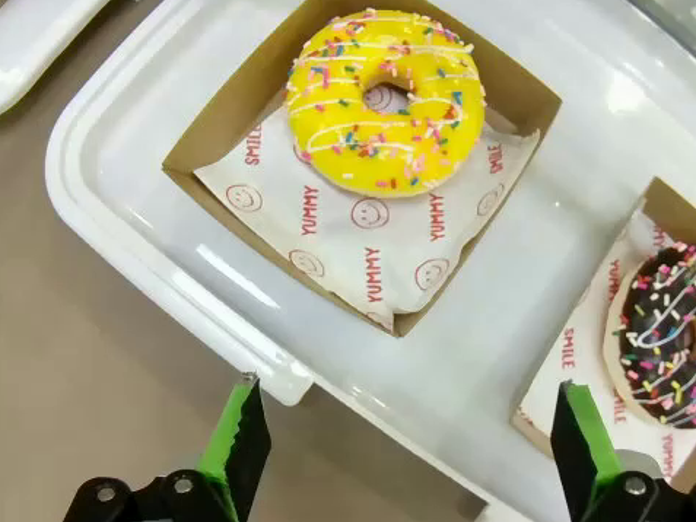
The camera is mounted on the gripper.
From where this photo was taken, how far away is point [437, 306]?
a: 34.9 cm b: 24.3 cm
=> b: 24.3 cm
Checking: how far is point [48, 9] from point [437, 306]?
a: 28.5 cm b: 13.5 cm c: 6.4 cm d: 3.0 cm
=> a: 28.5 cm
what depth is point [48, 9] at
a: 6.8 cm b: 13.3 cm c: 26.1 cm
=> c: 26.1 cm
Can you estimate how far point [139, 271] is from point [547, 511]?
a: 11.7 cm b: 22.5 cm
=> b: 22.5 cm
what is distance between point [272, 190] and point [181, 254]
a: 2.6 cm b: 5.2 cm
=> b: 5.2 cm
